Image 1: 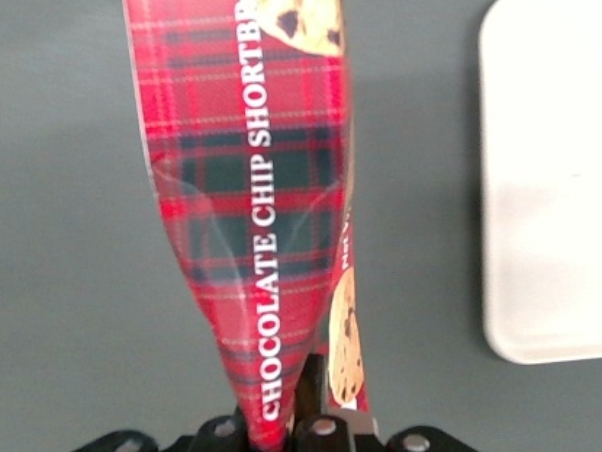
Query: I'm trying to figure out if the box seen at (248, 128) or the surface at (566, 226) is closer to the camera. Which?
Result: The box seen at (248, 128)
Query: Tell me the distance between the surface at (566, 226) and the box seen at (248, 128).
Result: 35.6cm
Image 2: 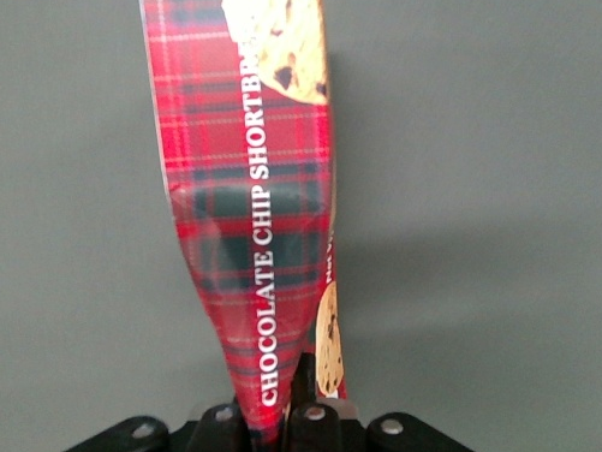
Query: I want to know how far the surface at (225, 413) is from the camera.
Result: 11.7cm
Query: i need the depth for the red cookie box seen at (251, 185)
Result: 9.3cm
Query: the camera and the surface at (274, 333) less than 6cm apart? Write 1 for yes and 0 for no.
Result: 0
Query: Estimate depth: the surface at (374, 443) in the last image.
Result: 10.6cm
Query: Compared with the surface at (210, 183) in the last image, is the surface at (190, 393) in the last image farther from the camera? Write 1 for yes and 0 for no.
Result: 1
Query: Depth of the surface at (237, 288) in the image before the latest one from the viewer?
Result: 10.4cm
